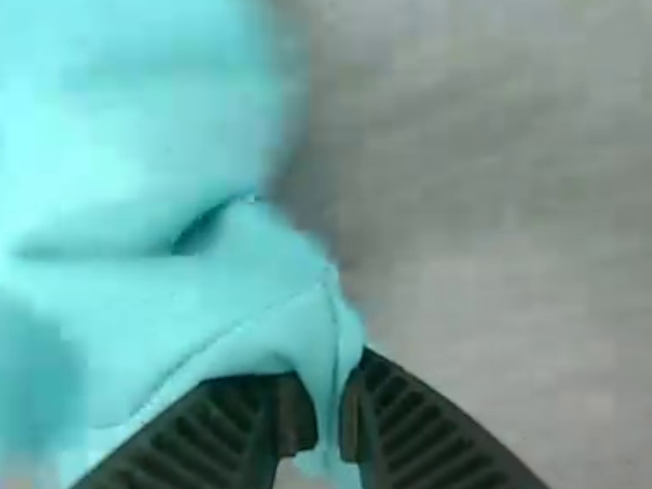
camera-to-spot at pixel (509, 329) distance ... 24.8cm
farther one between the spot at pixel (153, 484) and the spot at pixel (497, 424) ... the spot at pixel (497, 424)
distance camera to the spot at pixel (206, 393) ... 11.4cm
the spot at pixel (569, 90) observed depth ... 23.3cm
